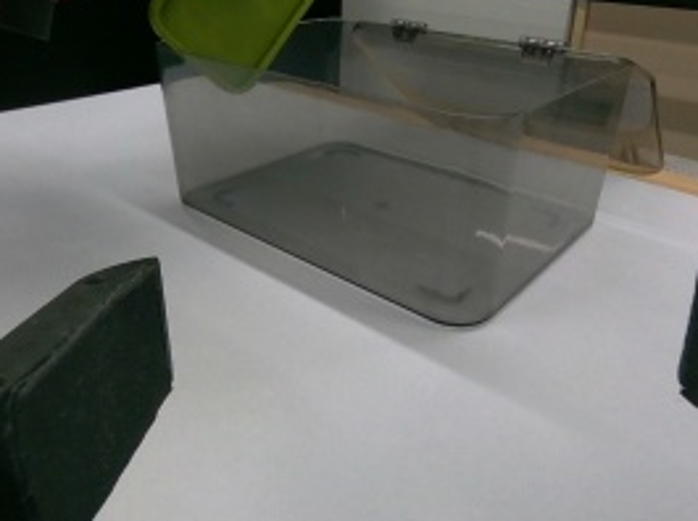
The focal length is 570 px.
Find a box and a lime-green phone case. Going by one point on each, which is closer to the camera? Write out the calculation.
Box: pixel (406, 156), depth ≈ 23.7 cm
Lime-green phone case: pixel (230, 1), depth ≈ 34.8 cm
Comparison: 23.7 < 34.8
Closer: box
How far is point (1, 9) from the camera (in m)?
0.286
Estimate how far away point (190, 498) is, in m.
0.180
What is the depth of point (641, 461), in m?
0.197
